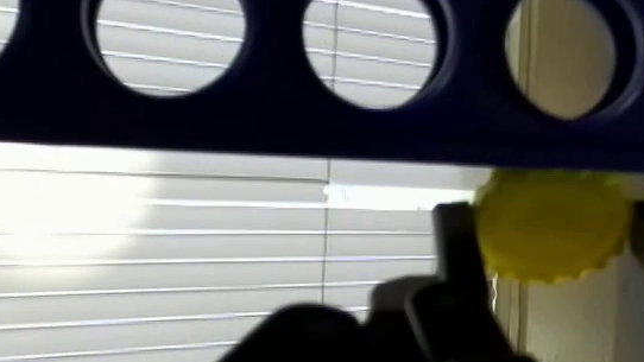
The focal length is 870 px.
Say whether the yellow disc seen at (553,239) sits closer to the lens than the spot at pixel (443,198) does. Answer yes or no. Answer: yes
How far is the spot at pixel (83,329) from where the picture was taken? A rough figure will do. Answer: 63 centimeters
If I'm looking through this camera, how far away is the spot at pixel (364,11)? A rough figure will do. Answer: 71 centimeters
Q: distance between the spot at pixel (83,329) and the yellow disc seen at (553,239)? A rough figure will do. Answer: 52 centimeters
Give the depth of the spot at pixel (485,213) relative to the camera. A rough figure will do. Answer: 16 centimeters
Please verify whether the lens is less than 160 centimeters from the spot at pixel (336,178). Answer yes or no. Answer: yes
